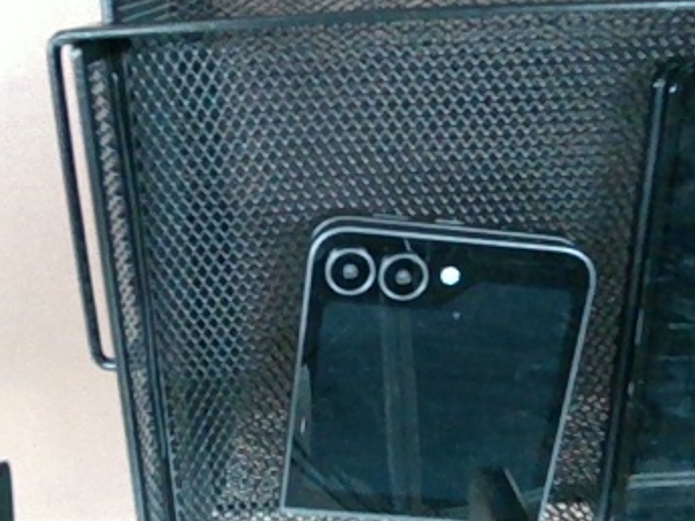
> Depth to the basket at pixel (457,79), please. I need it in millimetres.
Close to 197 millimetres.
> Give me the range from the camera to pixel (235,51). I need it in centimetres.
19.0 centimetres or so.
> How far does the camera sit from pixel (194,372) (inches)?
It's about 8.8 inches away.
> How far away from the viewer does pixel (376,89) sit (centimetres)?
Roughly 19.7 centimetres.
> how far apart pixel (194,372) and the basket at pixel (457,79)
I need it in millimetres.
109 millimetres or so.
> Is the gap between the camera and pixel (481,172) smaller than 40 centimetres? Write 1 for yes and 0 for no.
1
